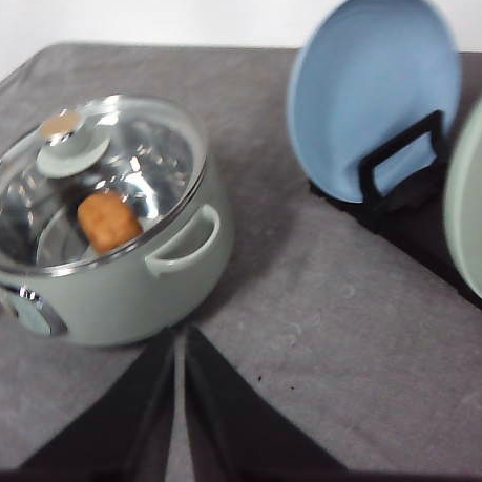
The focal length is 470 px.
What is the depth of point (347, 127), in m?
0.475
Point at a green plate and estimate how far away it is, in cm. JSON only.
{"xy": [476, 180], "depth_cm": 32.2}
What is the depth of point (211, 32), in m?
0.828
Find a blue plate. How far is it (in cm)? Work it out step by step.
Pixel: (377, 67)
Endpoints: (294, 149), (446, 26)
Span in pixels = sqrt((446 - 294)^2 + (149 - 26)^2) = 196 px
Real span ≈ 19.0 cm
Depth = focal length * real span / span in pixels = 470 * 19.0 / 196 = 45.6 cm
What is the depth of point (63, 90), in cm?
88.7
